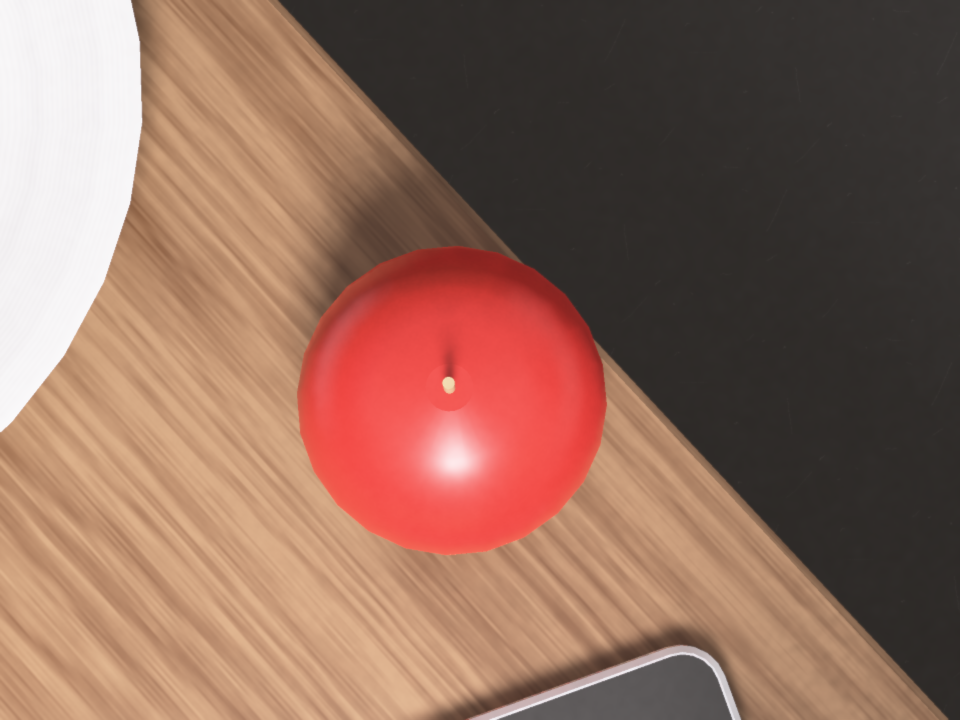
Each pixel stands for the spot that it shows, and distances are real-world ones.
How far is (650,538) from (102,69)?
17.4 cm

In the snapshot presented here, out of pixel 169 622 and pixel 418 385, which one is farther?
pixel 169 622

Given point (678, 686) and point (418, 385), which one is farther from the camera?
point (678, 686)

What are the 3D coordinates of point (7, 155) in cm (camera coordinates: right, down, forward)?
(-11.6, -5.0, 46.5)

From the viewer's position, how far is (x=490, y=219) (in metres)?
1.39

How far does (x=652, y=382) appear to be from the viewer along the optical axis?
1.38 metres

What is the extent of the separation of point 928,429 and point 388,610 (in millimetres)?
975

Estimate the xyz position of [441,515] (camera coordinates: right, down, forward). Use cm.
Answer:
(-0.8, 3.4, 41.0)

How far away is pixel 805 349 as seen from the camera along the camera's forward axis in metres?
1.38

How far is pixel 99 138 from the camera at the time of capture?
0.45 metres

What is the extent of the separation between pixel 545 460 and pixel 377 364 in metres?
0.04

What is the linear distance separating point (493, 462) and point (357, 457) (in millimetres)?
30

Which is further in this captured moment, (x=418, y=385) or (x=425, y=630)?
(x=425, y=630)

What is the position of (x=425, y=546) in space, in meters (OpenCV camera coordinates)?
(-0.012, 0.042, 0.423)

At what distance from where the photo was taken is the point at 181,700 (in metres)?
0.46

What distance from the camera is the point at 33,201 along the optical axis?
46.0cm

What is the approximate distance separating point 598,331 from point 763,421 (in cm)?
13.6

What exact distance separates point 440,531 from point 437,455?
0.067 feet

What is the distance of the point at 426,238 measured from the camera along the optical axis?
1.547 ft

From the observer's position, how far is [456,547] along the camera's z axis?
1.382ft

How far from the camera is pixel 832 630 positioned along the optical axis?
461 mm
